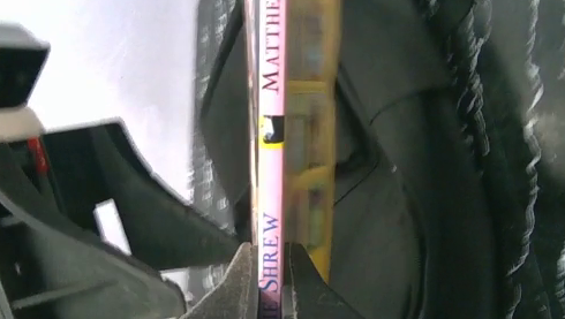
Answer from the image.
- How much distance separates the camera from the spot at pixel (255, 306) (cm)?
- 9.5 cm
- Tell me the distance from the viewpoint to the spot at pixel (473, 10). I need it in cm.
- 36.0 cm
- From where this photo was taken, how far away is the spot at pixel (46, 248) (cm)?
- 22.5 cm
